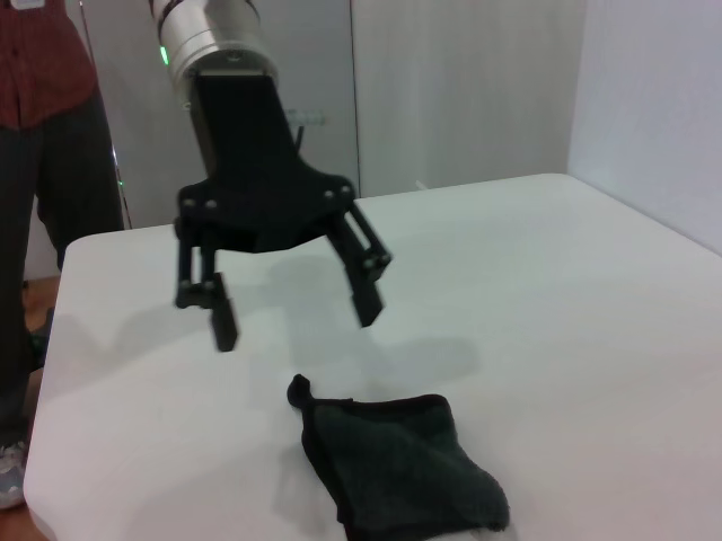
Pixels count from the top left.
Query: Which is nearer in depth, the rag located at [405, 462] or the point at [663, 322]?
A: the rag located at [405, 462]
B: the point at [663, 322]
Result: A
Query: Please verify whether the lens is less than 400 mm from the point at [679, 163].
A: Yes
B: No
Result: B
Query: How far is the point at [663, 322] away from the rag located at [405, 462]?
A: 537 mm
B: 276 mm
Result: B
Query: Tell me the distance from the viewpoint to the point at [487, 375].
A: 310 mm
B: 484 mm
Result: B
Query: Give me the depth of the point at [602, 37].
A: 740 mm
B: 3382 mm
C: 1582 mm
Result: A
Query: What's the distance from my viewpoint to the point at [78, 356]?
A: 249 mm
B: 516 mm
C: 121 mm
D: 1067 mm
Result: B
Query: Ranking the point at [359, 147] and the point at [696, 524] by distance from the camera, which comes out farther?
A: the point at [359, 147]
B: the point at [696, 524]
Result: A
